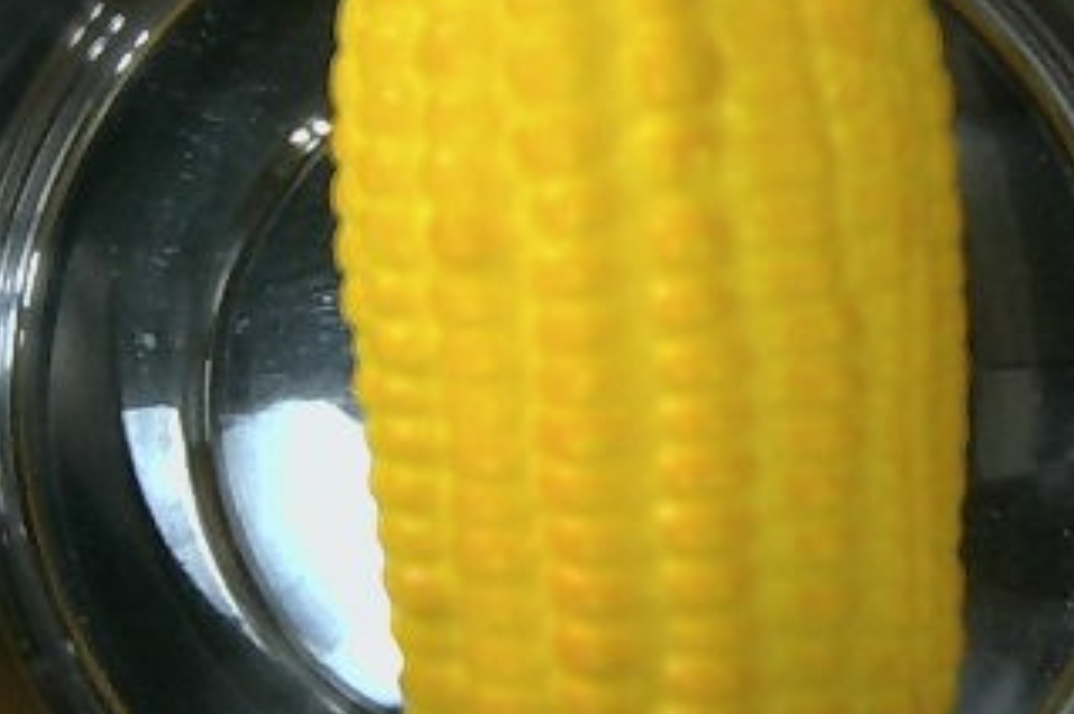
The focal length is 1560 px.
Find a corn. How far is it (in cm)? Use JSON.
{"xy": [644, 163], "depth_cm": 12.4}
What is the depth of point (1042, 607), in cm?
27.0
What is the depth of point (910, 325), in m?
0.132
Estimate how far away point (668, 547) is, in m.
0.125
